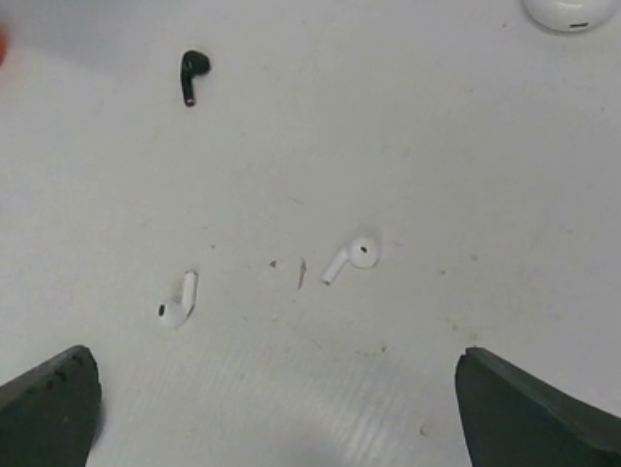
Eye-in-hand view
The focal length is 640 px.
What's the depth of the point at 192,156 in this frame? About 365mm.
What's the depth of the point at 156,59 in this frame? About 392mm.
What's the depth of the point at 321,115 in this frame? About 359mm.
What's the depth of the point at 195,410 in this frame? About 315mm.
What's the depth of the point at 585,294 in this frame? About 303mm.
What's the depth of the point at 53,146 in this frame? About 384mm.
